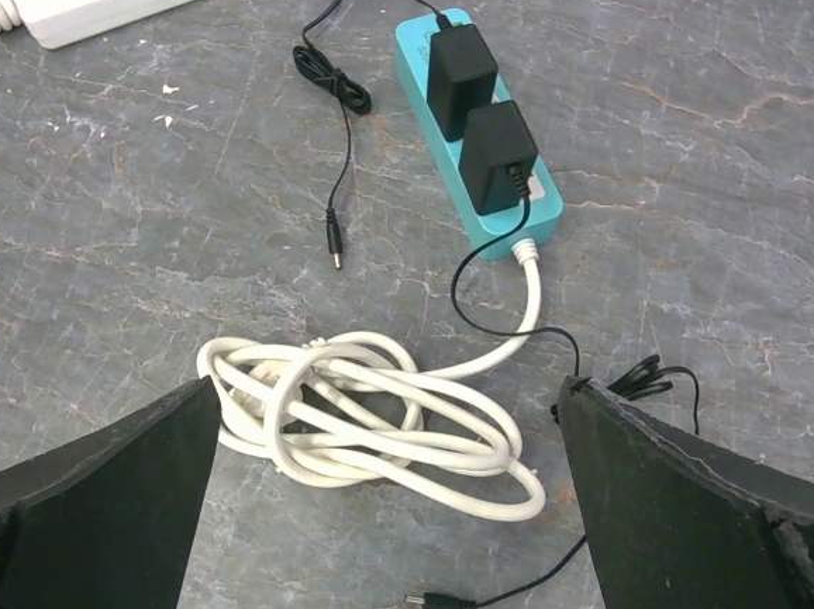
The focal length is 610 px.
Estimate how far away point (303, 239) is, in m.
0.362
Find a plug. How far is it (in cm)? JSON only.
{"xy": [499, 152], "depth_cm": 28.9}
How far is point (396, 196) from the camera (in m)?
0.372
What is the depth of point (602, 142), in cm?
38.4
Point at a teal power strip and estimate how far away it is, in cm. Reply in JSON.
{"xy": [490, 225], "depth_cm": 33.1}
